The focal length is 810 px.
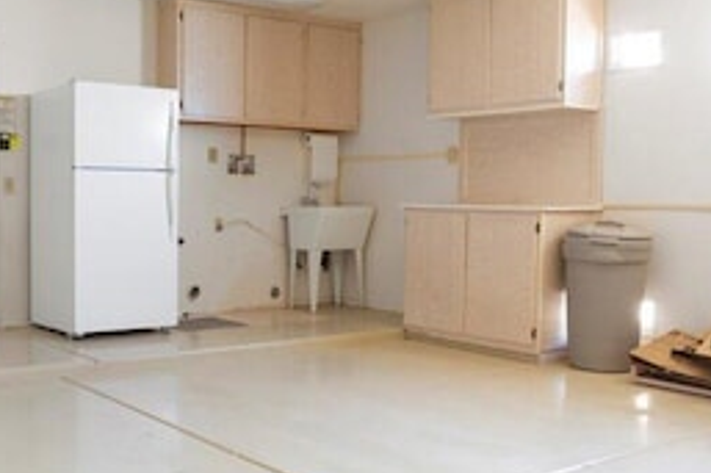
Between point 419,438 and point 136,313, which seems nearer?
point 419,438

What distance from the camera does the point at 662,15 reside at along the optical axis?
17.7 feet

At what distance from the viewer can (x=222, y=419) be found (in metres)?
3.78

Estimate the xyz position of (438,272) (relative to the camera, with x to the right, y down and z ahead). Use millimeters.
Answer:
(563, 238, 5922)

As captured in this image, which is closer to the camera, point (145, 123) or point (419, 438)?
point (419, 438)

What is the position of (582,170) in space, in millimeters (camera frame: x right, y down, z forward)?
(1545, -484, 5795)

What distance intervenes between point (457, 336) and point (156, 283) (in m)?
2.16

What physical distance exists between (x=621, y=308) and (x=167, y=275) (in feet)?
9.88

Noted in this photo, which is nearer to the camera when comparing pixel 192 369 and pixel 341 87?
pixel 192 369

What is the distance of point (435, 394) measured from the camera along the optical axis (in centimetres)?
446

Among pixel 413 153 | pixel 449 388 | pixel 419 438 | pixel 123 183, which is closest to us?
pixel 419 438

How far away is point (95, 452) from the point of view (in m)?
3.23

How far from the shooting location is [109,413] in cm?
380

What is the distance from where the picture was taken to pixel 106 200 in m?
5.37

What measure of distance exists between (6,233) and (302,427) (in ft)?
10.3

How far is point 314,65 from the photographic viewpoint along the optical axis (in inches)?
275

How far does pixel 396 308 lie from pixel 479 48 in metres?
2.41

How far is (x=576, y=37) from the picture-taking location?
5458mm

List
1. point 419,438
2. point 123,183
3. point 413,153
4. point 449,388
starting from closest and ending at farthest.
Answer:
point 419,438
point 449,388
point 123,183
point 413,153

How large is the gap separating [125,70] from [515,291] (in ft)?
11.3

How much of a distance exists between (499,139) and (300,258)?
2.21m

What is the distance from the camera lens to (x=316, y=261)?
274 inches

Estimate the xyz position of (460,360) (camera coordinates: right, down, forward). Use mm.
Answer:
(649, 786, 5415)
